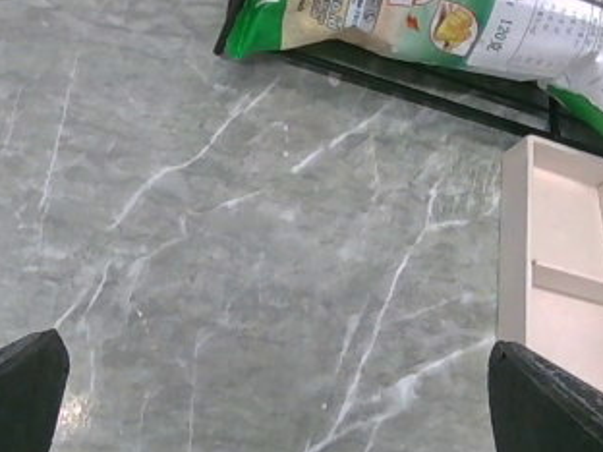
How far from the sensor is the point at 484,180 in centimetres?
45.7

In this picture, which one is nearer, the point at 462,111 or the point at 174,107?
the point at 174,107

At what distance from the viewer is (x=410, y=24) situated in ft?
1.23

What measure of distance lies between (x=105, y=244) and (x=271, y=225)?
0.09 metres

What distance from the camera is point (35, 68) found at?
0.38 metres

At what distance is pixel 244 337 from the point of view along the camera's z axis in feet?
1.22

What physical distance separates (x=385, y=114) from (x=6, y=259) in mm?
226

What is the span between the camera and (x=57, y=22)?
39.7 cm

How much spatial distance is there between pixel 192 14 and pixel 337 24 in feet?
0.31

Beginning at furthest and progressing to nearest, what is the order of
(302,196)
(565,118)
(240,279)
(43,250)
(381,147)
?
(565,118), (381,147), (302,196), (240,279), (43,250)

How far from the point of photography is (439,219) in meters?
0.44

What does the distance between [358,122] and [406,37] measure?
70mm

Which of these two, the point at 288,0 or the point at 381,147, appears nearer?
the point at 288,0

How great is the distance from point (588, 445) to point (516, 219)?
1.160 feet

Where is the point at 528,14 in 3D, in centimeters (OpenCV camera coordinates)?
(11.1, -10.3, 37.3)

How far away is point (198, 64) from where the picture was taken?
417mm

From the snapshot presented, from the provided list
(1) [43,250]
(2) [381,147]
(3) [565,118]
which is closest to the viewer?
(1) [43,250]

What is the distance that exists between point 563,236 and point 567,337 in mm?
61

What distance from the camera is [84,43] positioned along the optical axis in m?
0.40

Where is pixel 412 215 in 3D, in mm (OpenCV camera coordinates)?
(63, -6, 430)

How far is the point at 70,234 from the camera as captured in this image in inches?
14.21

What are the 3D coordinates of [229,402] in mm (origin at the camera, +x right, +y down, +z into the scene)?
(-35, 85, 359)

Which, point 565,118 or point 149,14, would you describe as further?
point 565,118
